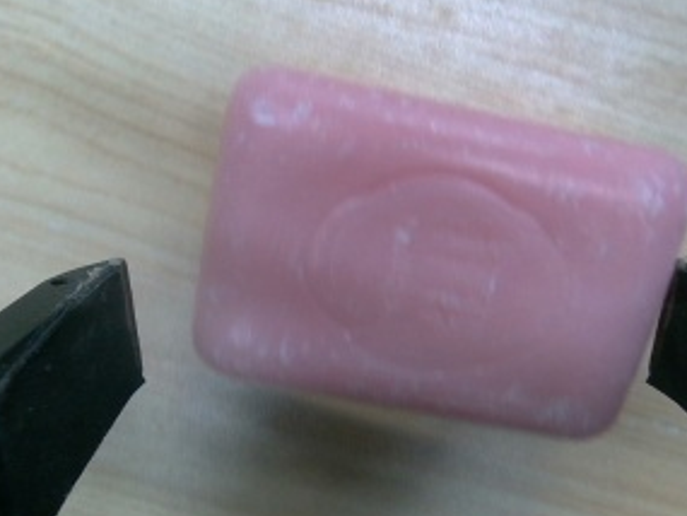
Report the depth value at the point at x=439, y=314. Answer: 3.1in
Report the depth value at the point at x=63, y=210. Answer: 4.4in
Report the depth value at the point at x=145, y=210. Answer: 4.4in
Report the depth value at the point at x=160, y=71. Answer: 4.1in
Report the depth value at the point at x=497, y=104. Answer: 4.0in
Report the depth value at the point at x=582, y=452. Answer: 4.5in
